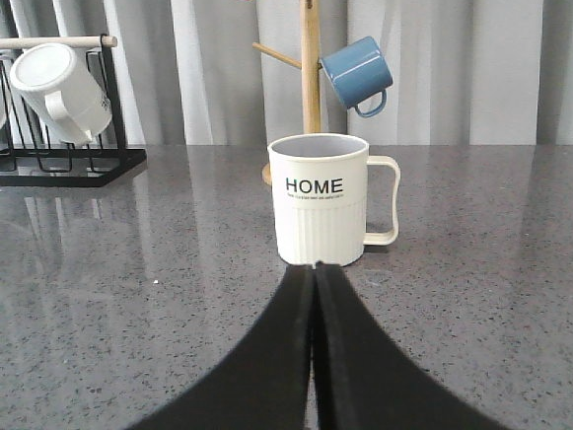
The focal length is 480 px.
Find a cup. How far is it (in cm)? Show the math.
Position in the image: (49, 75)
Endpoints: (36, 114), (88, 71)
Size in the image = √((88 - 36)² + (114 - 71)²) = 67 px
Real size ≈ 7.5 cm
Distance = focal length · real size / size in the image = 480 · 7.5 / 67 = 53.7 cm
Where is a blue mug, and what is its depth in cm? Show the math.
Position in the image: (358, 72)
Endpoints: (336, 92), (386, 67)
Size in the image = √((386 - 336)² + (92 - 67)²) = 56 px
Real size ≈ 6.5 cm
Distance = focal length · real size / size in the image = 480 · 6.5 / 56 = 55.7 cm
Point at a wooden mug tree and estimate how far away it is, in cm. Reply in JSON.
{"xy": [308, 15], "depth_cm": 55.1}
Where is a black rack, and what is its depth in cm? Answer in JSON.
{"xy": [32, 163], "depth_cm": 69.2}
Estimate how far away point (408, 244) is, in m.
0.428
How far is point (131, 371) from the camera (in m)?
0.289
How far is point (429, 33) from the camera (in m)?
0.683
